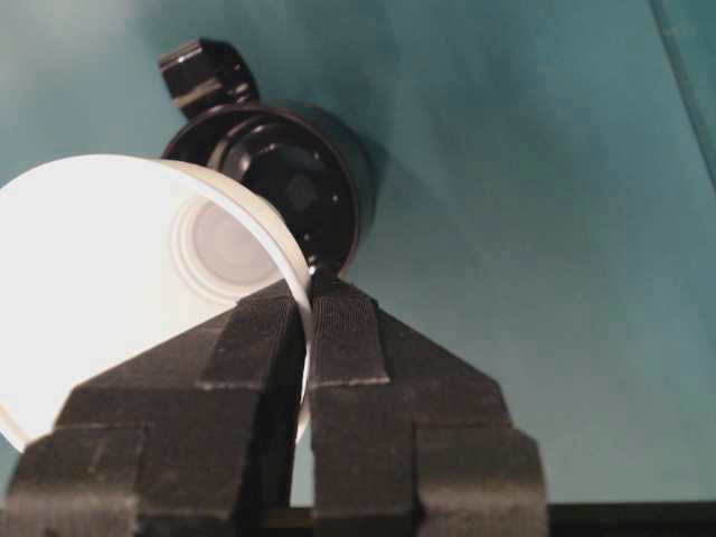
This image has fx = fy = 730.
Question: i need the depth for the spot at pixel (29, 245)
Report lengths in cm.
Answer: 16.2 cm

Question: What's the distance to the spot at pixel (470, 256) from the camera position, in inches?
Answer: 11.9 in

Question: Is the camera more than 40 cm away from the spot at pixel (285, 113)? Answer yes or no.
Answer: no

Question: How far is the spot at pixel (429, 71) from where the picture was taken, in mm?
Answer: 284 mm

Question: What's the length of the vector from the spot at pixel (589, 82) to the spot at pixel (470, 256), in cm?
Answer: 8.2 cm

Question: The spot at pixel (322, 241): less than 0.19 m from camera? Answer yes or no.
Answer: no

